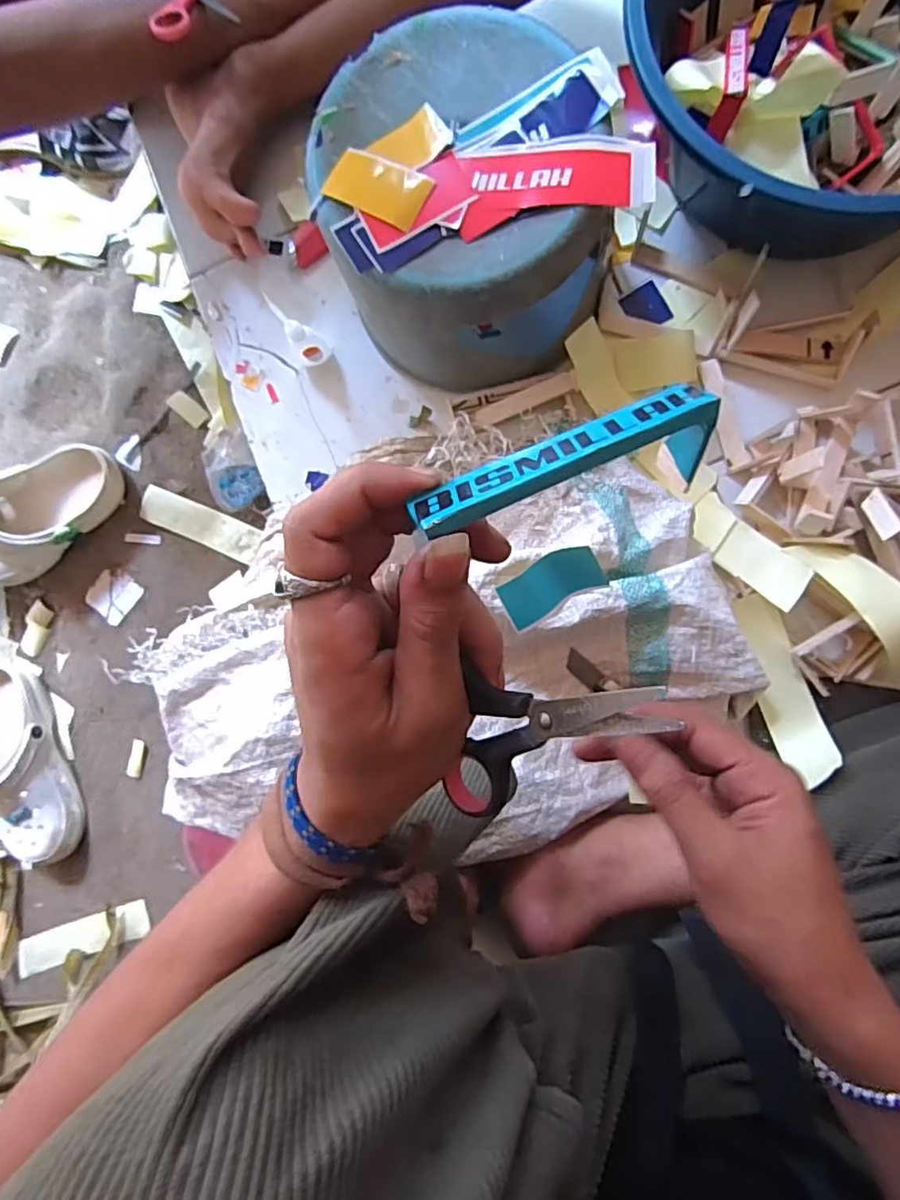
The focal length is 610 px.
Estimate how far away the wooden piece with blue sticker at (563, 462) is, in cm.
21.1
